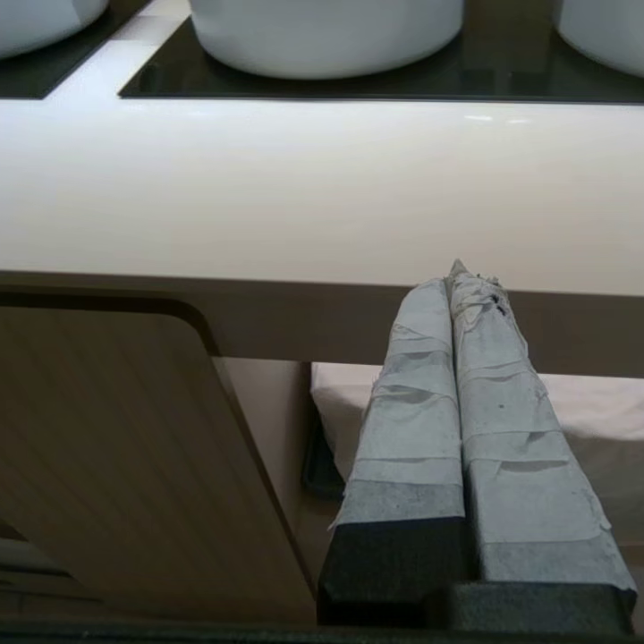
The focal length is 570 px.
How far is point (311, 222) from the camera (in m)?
0.437
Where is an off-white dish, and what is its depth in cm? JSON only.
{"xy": [282, 38], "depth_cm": 56.4}
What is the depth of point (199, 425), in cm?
54.1
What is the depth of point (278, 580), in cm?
84.4
